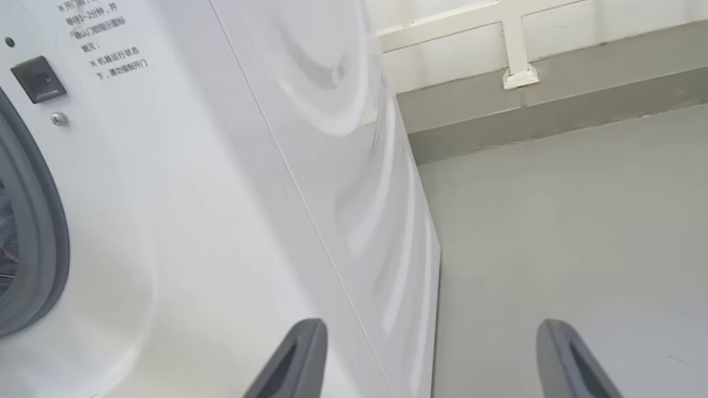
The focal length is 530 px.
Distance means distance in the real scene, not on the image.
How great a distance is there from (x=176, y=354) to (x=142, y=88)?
19.7cm

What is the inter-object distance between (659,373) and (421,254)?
291mm

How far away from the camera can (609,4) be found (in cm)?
100.5

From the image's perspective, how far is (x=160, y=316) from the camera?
360 mm

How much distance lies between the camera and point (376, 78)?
58.5 cm

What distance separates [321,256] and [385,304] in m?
0.133

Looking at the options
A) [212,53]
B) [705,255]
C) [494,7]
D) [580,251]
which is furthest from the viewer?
[494,7]

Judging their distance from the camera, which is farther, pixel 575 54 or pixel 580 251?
pixel 575 54

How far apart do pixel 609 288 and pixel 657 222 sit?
0.457 feet

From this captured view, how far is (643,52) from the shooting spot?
95.9cm

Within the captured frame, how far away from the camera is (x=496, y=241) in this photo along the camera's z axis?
753 mm

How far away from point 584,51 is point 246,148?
37.68 inches

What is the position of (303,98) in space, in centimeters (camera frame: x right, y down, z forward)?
(-3.4, -6.9, 38.1)

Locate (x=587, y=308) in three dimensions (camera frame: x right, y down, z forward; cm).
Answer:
(27.7, 13.0, 58.9)

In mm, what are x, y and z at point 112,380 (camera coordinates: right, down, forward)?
(-184, 140, 413)

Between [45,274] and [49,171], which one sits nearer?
[49,171]

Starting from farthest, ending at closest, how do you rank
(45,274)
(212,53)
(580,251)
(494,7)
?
(494,7) → (580,251) → (45,274) → (212,53)

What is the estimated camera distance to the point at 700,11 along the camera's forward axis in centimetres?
97.7

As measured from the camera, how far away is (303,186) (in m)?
0.354

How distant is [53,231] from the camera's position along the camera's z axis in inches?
14.16

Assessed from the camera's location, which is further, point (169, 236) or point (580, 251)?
point (580, 251)

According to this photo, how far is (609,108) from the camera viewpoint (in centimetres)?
89.7

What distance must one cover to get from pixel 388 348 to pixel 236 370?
137mm
